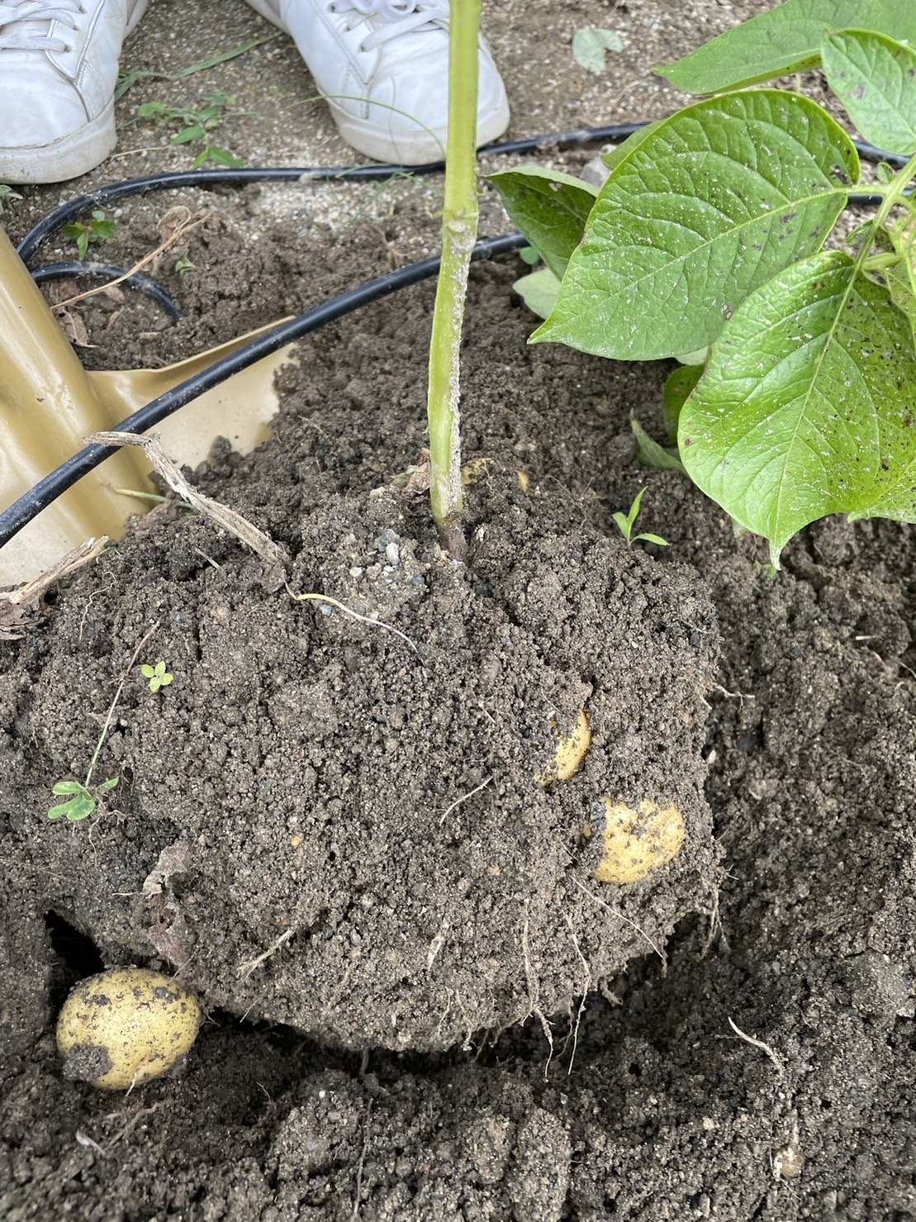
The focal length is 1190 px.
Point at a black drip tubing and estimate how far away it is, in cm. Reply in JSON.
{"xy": [300, 178], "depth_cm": 84.2}
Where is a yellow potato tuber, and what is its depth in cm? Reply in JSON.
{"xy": [126, 1028], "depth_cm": 53.9}
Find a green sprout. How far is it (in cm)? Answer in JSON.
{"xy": [87, 788], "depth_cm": 55.2}
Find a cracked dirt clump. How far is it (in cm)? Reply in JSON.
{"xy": [384, 767], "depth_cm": 53.6}
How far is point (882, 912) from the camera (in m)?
0.546
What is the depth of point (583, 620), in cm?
56.1
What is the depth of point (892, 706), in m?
0.591
